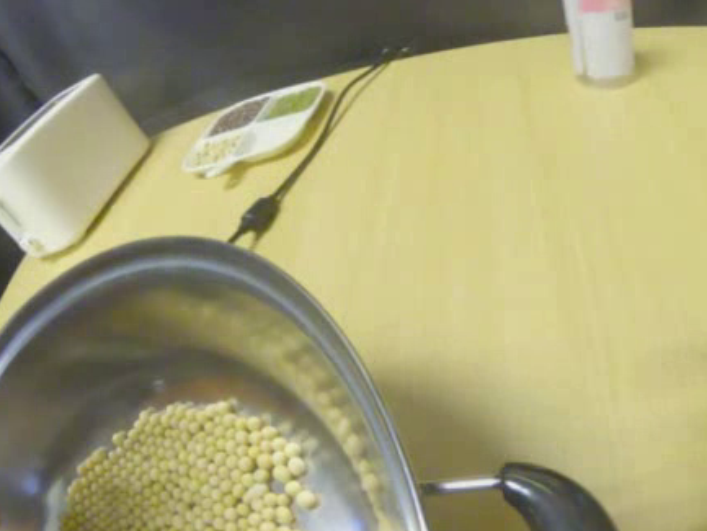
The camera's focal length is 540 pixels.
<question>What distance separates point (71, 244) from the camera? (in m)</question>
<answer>0.590 metres</answer>
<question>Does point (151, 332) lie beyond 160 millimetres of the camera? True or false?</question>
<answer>true</answer>
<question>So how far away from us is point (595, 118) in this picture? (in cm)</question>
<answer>42.2 centimetres</answer>
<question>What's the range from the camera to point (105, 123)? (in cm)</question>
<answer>61.7 centimetres</answer>
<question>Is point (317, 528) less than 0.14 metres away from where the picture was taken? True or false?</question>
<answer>false</answer>
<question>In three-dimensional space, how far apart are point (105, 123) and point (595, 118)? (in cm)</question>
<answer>58.1 centimetres</answer>
